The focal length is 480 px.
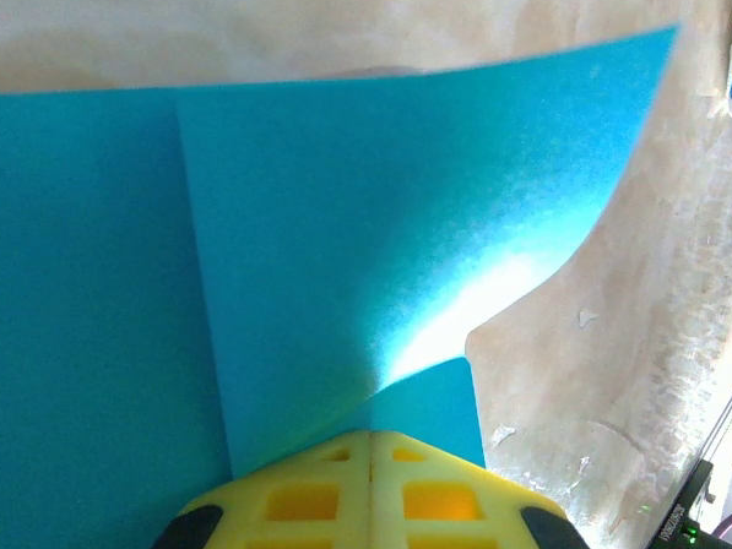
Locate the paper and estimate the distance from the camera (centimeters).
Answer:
(351, 227), 7.6 centimeters

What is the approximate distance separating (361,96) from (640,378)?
0.21m

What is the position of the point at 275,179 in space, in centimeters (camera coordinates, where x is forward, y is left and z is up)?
(6.6, 1.2, 1.3)

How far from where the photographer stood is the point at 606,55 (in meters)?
0.13

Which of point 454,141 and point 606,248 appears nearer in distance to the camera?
point 454,141

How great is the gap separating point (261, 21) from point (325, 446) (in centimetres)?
6.6

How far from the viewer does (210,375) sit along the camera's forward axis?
0.07m

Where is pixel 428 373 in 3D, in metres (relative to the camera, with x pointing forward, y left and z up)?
(0.102, -0.013, -0.021)

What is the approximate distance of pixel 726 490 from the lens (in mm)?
597

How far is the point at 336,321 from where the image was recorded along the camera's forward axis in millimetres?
79

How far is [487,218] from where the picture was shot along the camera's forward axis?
0.323 feet

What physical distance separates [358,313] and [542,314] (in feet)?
0.25

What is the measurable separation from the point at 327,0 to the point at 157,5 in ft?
0.08

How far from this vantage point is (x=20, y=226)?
0.05 meters

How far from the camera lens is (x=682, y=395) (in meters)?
0.30

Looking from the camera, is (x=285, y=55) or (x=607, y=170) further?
(x=607, y=170)

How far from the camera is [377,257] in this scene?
8.2 cm

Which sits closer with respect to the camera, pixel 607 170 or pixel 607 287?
pixel 607 170
